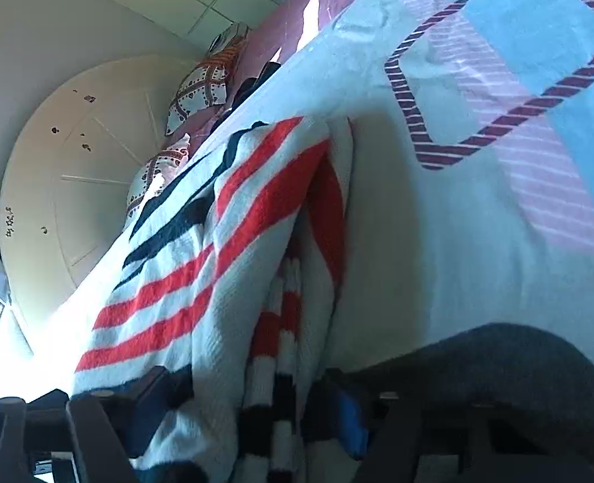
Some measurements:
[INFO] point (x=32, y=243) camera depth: 131.5 cm.
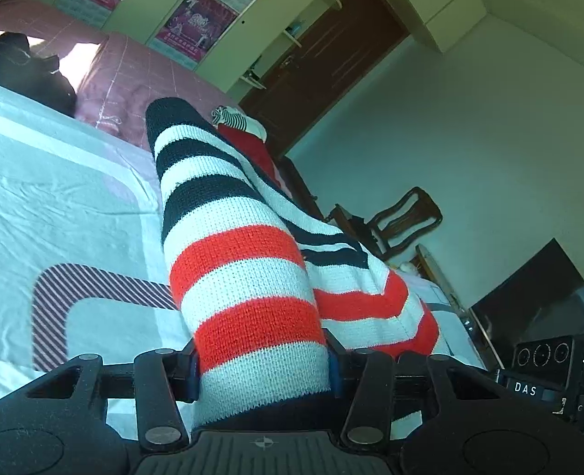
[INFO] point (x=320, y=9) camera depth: 258.9 cm.
